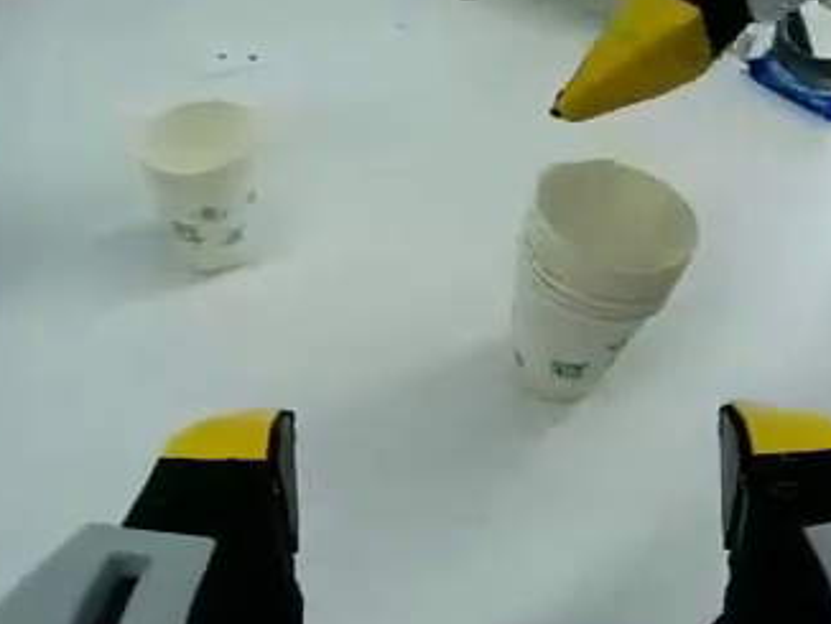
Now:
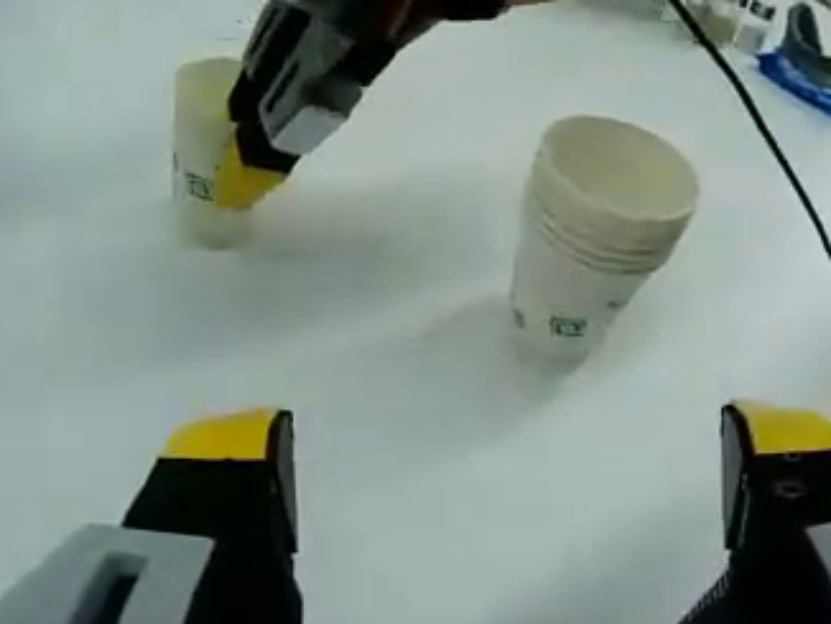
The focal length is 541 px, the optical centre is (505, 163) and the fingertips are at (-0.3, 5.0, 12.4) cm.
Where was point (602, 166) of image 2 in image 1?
[598, 218]
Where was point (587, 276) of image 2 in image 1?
[585, 324]
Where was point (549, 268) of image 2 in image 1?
[547, 317]
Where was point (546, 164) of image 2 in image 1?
[541, 221]
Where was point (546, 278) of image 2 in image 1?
[545, 325]
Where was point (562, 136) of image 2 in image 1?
[556, 186]
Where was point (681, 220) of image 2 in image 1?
[679, 265]
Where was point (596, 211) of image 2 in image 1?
[593, 265]
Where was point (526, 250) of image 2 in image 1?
[523, 297]
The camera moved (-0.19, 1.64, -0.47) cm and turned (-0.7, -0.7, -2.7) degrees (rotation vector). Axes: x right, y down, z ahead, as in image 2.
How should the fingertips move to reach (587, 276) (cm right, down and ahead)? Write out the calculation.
Match in image 1: (585, 324)
Lens distortion: too large to triangulate
Depth ≈ 22.4 cm
Right of the camera ≈ 3.5 cm
Down from the camera ≈ 4.8 cm
From the fingertips = (right, down, depth) - fingertips = (3.5, 4.8, 22.4) - (-0.3, 5.0, 12.4) = (3.8, -0.2, 10.0) cm
If I closed now, would that point be between the fingertips? no
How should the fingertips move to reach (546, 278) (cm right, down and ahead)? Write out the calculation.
Match in image 1: (545, 325)
Lens distortion: small
Corrected for the turn = (545, 325) rotated by (0.7, 0.7, 2.7) degrees = (544, 320)
Parallax in y = 320 - 278 = 42 px
Pixels from centre = 320 - 163 = 157 px
Depth = (focal length × move down - pixels from centre × move ahead) / parallax = (541 × 1.64 - 157 × (-0.47)) / 42 = (887.24 - (-73.79)) / 42 = 961.03 / 42 = 22.9 cm
Right of the camera = (x - centre x) × depth / focal length = (546 - 505) × 22.9 / 541 = 1.7 cm
Down from the camera = (y - centre y) × depth / focal length = (278 - 163) × 22.9 / 541 = 4.9 cm
From the fingertips = (right, down, depth) - fingertips = (1.7, 4.9, 22.9) - (-0.3, 5.0, 12.4) = (2.0, -0.1, 10.5) cm
If I closed now, would that point be between the fingertips? no
